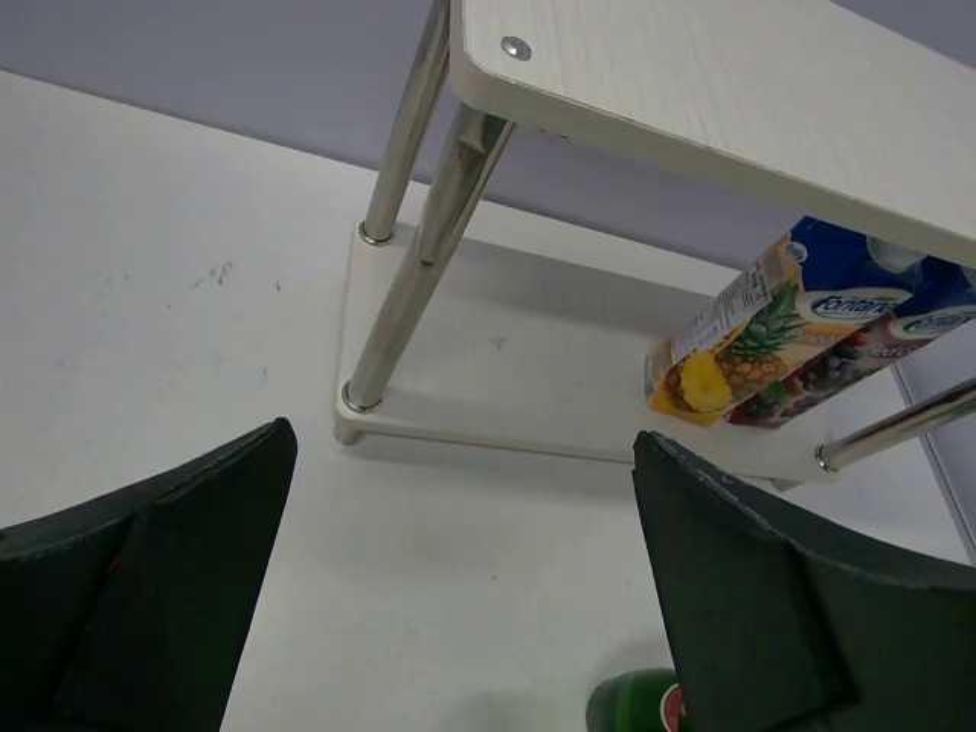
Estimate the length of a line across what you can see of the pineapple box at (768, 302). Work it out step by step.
True size ≈ 8.1 cm
Opposite edges: (747, 268), (806, 361)
Size in the image = √((806 - 747)² + (361 - 268)²) = 110 px
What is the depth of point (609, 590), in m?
0.51
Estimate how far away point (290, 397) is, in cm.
48.6
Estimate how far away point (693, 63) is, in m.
0.26
